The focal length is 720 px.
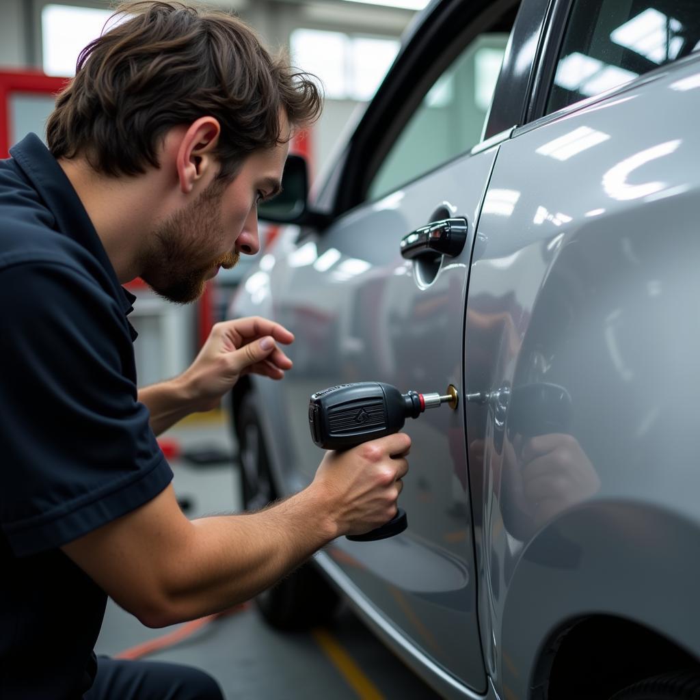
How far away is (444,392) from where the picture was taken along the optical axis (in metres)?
1.10

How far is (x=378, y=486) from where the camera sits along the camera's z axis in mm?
1035

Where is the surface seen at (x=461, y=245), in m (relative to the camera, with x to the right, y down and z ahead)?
(0.16, -0.16, 1.07)

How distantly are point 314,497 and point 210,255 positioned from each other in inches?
15.3

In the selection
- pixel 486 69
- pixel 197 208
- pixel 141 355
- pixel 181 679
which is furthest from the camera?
pixel 141 355

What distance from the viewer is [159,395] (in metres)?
1.52

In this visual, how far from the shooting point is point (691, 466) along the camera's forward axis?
663 mm

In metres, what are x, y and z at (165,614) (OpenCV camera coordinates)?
(-0.22, 0.32, 0.88)

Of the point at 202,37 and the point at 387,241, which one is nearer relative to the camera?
the point at 202,37

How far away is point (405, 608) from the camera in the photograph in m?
1.33

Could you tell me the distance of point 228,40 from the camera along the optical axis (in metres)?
1.06

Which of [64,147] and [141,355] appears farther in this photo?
[141,355]

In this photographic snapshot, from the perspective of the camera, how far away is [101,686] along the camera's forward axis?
1198 mm

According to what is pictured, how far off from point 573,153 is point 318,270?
3.18ft

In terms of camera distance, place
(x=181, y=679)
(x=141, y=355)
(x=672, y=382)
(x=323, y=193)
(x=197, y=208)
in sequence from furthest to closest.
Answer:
(x=141, y=355) → (x=323, y=193) → (x=181, y=679) → (x=197, y=208) → (x=672, y=382)

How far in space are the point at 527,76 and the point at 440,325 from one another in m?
0.40

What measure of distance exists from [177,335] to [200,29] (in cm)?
595

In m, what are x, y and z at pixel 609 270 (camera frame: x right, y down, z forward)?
(0.28, -0.09, 0.78)

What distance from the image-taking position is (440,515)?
1158 millimetres

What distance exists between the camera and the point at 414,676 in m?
1.98

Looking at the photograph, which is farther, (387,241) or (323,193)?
(323,193)

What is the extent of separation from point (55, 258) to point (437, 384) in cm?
59

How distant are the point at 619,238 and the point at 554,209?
0.13 metres
